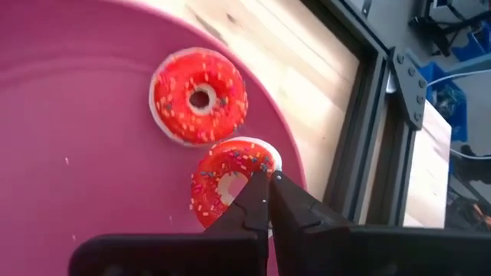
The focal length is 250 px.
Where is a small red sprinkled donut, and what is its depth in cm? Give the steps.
Location: (198, 94)
Endpoints: (185, 49), (208, 142)
Span in pixels = √((208 − 185)² + (142 − 49)²) = 96 px
Physical span ≈ 4.8 cm
Distance = focal length × physical span ÷ span in pixels = 250 × 4.8 ÷ 96 = 12.5 cm
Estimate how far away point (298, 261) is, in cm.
6.5
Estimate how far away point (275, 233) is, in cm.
8.6
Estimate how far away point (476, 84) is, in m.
2.327
